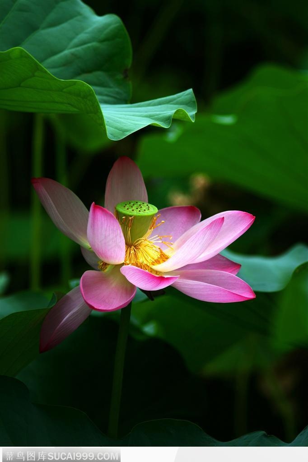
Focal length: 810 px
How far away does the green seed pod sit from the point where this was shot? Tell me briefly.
It's 0.719 metres away.
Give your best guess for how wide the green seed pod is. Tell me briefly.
Roughly 0.040 metres.
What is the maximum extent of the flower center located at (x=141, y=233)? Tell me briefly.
Approximately 0.069 metres.
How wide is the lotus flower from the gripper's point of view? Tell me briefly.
Approximately 0.165 metres.
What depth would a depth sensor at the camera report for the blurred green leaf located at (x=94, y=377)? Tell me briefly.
Maybe 0.846 metres.
